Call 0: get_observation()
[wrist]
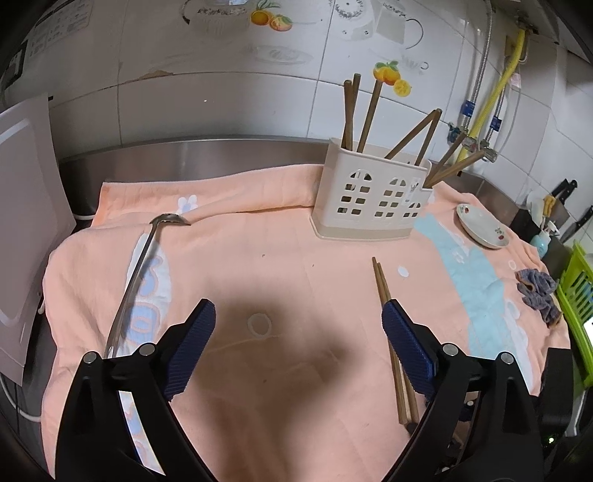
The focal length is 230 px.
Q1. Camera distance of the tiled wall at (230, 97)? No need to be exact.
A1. 29 cm.

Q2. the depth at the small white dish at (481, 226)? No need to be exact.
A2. 49 cm.

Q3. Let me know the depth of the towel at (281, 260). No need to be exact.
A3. 30 cm.

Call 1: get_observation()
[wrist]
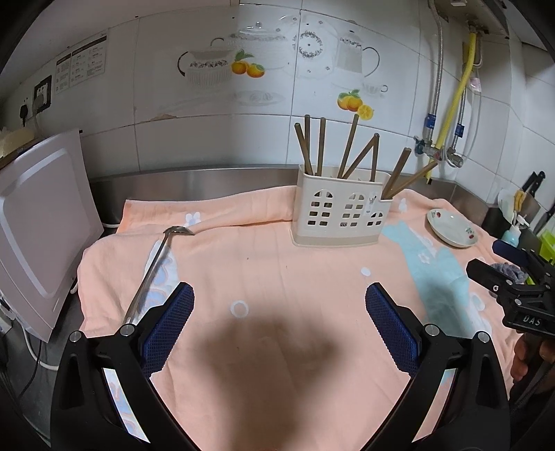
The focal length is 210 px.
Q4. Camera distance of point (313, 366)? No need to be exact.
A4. 21 cm.

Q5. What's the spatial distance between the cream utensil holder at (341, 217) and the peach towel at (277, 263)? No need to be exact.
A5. 14 cm.

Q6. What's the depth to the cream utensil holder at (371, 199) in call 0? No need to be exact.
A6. 31 cm.

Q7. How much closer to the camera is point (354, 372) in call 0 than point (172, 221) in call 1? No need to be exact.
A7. 22 cm.

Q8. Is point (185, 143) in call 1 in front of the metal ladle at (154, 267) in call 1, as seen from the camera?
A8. Nope.

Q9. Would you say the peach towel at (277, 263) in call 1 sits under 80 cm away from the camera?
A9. Yep.

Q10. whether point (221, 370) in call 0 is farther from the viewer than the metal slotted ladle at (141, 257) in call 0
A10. Nope.

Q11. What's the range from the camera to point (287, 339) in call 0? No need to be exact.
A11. 22 cm.

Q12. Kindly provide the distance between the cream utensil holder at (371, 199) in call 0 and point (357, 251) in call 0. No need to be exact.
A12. 8 cm.

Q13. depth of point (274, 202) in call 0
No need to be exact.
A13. 36 cm.

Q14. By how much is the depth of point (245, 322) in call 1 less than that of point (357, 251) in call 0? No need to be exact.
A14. 8 cm.

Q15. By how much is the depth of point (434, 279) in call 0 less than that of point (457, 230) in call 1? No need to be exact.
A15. 16 cm.

